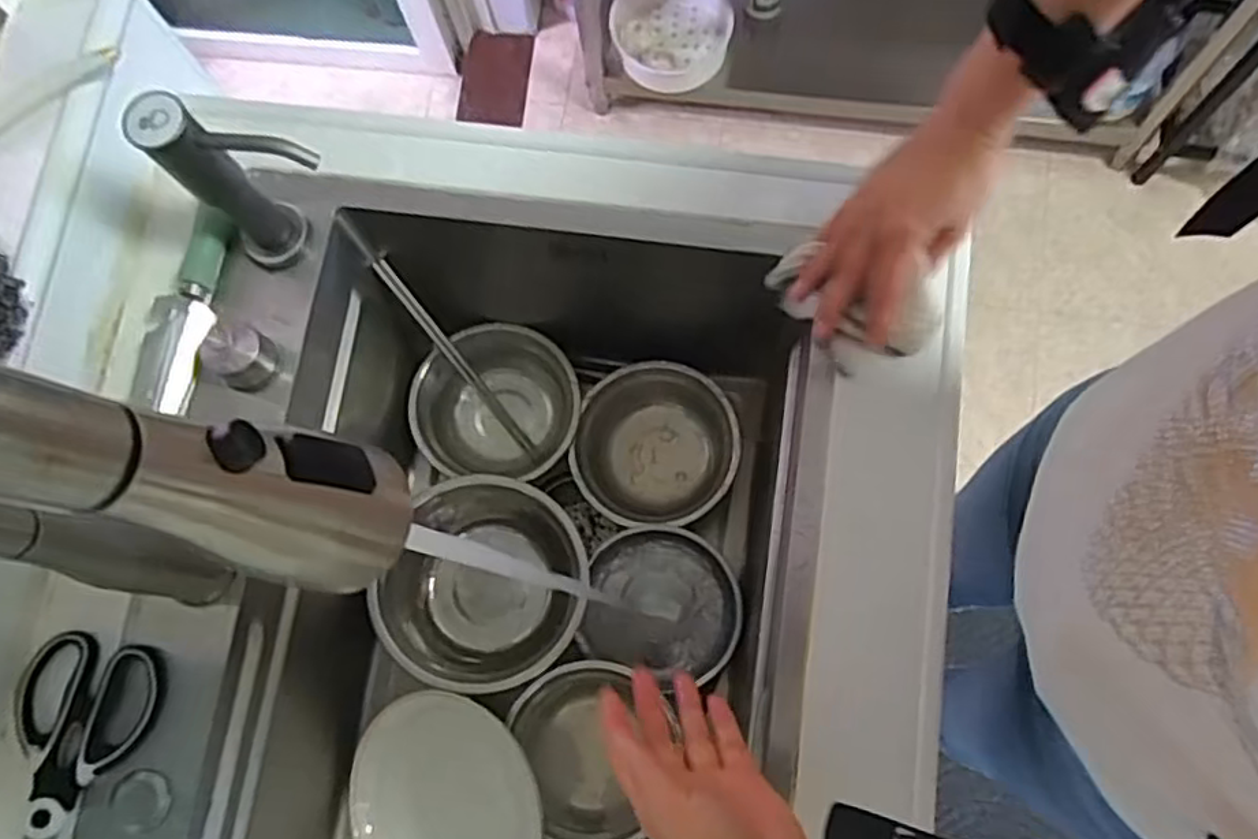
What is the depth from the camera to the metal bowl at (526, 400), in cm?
77.6
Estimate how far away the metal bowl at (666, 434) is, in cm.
74.9
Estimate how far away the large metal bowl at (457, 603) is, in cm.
73.9
